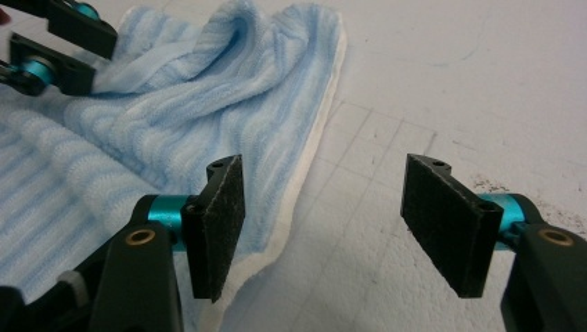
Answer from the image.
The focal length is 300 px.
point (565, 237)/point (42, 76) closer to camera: Point (565, 237).
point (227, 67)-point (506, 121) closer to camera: Point (506, 121).
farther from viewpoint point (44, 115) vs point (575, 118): Point (44, 115).
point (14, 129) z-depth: 19.1 cm.
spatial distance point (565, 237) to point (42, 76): 24.1 cm.
